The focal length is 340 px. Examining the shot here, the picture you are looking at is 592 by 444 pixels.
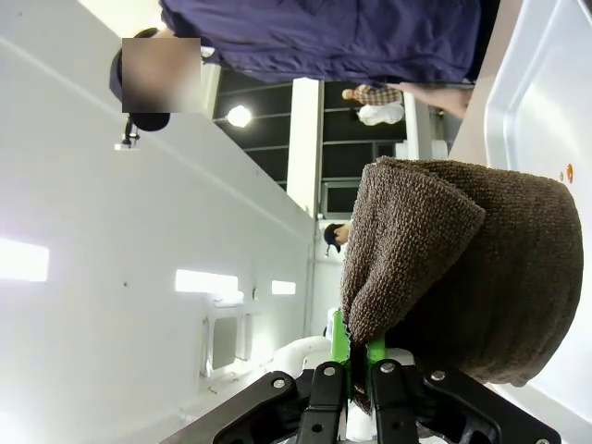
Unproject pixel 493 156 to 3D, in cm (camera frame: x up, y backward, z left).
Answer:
(9.9, -38.1, -26.5)

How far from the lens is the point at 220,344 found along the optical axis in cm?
305.2

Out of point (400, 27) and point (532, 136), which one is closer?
point (532, 136)

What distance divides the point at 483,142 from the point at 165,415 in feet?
8.82

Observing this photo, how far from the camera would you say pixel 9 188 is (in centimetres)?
123.8

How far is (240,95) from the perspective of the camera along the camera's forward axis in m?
5.48

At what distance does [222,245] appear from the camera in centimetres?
314.0

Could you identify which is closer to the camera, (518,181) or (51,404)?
(518,181)

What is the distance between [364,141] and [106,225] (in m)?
5.02

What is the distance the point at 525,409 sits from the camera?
8.49 inches

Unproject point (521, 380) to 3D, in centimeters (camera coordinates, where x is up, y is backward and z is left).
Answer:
(-7.2, -12.6, -11.1)

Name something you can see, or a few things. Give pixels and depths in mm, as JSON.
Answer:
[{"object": "folded cloth", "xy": [472, 259], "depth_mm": 113}]

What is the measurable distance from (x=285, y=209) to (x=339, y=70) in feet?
13.16

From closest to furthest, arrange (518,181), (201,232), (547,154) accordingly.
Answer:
1. (518,181)
2. (547,154)
3. (201,232)

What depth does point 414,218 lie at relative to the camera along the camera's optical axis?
0.11 meters

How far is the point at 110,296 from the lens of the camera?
6.198 ft

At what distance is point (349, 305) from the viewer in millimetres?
125

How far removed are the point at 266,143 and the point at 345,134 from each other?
1498mm
